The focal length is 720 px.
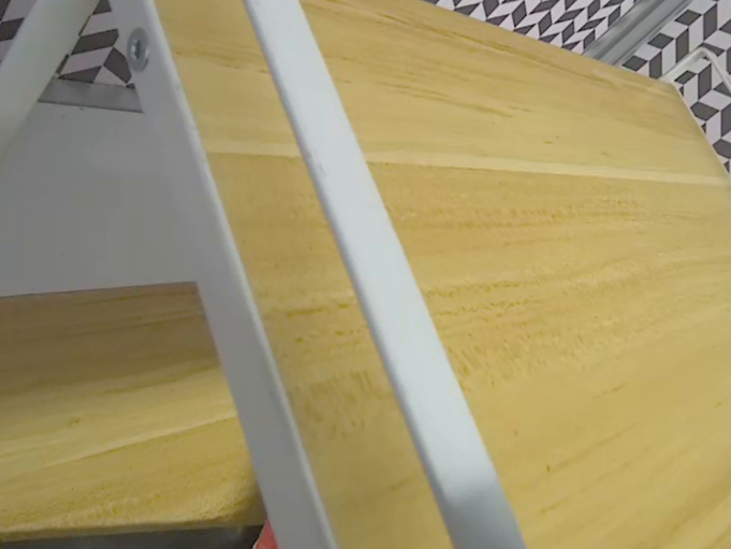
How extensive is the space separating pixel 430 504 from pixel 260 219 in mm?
51

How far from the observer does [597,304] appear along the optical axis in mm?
198

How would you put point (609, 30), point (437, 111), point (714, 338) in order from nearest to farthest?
point (437, 111) → point (714, 338) → point (609, 30)

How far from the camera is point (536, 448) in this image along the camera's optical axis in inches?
5.95

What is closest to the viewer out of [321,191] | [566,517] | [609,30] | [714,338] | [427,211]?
[321,191]

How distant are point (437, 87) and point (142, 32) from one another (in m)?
0.087

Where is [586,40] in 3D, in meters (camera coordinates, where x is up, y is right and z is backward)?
(0.261, 0.267, -0.803)

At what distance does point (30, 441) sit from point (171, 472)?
5.0cm

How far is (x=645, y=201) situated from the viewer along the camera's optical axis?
25.7 cm

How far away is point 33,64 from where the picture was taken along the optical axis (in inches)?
6.85

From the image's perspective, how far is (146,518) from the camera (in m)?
0.277

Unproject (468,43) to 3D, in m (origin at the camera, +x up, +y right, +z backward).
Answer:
(0.069, 0.034, -0.220)

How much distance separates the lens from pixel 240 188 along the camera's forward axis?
0.126 m

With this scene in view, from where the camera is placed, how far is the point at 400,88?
0.185m

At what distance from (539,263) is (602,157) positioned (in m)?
0.080

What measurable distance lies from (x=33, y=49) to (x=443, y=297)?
0.356 ft

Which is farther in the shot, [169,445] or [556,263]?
[169,445]

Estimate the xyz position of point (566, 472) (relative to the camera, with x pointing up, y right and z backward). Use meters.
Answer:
(-0.038, 0.043, -0.153)

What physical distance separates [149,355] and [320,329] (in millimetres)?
197

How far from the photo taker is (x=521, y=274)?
18.2 cm

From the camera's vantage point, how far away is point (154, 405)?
0.966 feet

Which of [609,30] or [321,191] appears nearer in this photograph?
[321,191]
